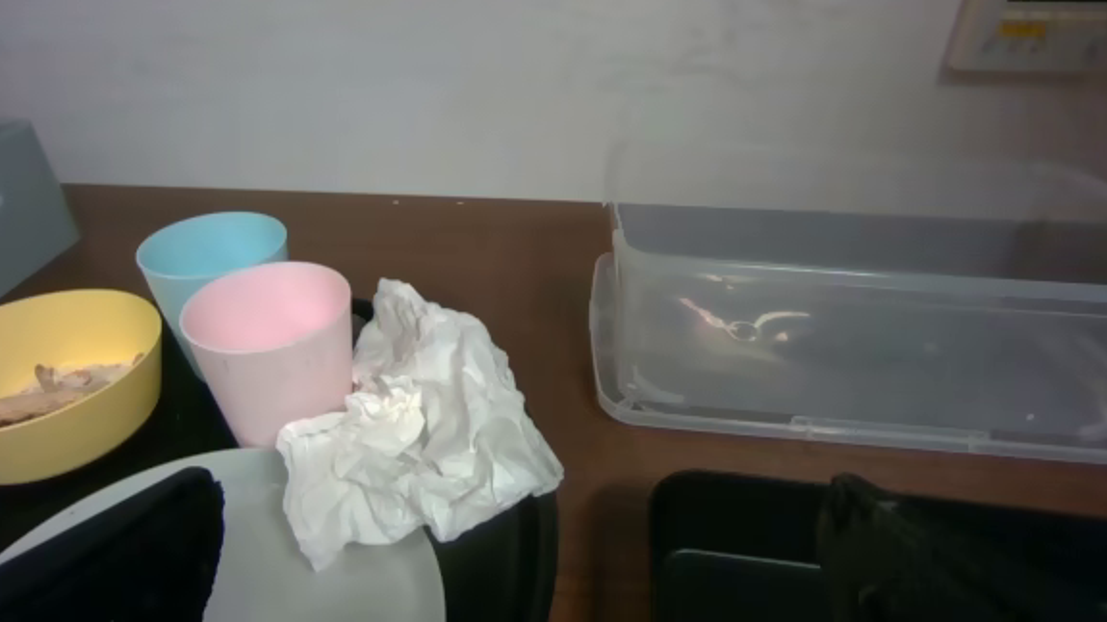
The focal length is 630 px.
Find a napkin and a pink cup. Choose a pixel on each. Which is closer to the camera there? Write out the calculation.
Napkin: pixel (434, 455), depth ≈ 26.4 cm
Pink cup: pixel (266, 316), depth ≈ 32.7 cm
Comparison: 26.4 < 32.7
Closer: napkin
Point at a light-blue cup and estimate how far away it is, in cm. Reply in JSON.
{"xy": [220, 243], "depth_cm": 37.4}
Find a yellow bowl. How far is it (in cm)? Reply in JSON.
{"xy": [79, 326], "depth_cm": 36.6}
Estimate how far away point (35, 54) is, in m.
0.59
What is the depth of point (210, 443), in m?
0.33
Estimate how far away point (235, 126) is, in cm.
60.9
